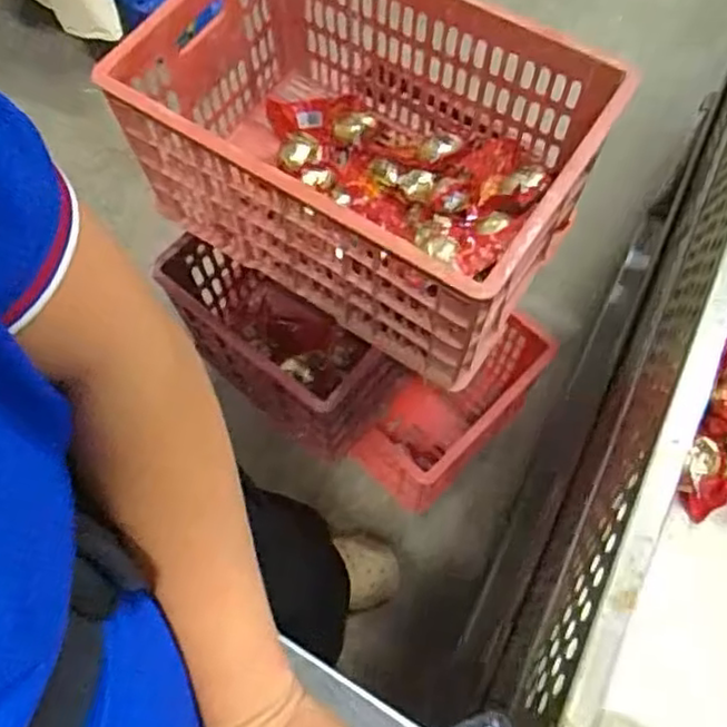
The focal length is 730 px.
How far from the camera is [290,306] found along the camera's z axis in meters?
1.130

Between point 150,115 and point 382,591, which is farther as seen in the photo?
point 382,591

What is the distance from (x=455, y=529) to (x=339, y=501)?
20.4cm

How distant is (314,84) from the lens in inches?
38.30

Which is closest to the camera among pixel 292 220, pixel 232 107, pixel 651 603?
pixel 651 603

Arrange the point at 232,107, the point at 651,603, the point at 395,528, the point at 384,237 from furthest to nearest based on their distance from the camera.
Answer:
1. the point at 395,528
2. the point at 232,107
3. the point at 384,237
4. the point at 651,603

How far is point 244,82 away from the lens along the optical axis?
90.7 cm

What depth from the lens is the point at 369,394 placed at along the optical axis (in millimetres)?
1033

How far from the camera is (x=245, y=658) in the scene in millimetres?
381

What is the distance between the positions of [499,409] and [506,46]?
0.525m

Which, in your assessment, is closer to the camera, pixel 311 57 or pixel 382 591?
pixel 311 57

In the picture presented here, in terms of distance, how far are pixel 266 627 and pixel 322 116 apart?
2.225ft

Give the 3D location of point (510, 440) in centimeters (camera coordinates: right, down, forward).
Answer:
(25.4, 13.2, 129.9)

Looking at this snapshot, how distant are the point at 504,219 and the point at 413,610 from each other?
0.681 meters

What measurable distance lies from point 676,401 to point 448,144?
0.495 metres

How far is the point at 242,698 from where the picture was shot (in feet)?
1.268

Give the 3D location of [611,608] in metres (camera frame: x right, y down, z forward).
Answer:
(0.140, 0.138, 0.432)

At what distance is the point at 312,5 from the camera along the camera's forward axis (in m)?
0.862

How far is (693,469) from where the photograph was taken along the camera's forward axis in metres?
0.575

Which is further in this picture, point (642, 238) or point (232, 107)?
point (642, 238)

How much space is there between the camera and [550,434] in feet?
4.086

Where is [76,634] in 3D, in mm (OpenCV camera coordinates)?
(-117, 110, 302)

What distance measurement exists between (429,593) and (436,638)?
7.3 centimetres
